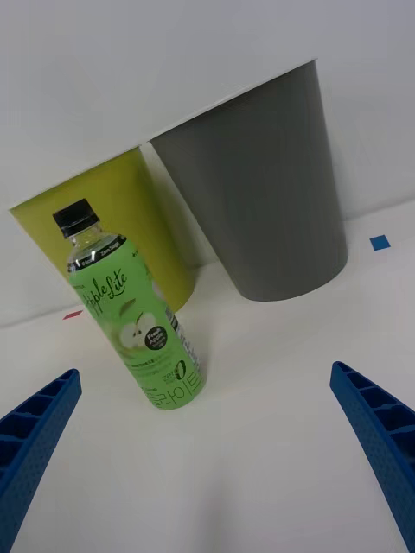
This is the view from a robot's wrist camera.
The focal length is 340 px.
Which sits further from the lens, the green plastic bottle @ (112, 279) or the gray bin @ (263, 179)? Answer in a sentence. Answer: In this photo, of the gray bin @ (263, 179) and the green plastic bottle @ (112, 279), the more distant one is the gray bin.
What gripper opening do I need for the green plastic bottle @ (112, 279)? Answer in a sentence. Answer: From the image, the width of the green plastic bottle @ (112, 279) is estimated at 58 mm.
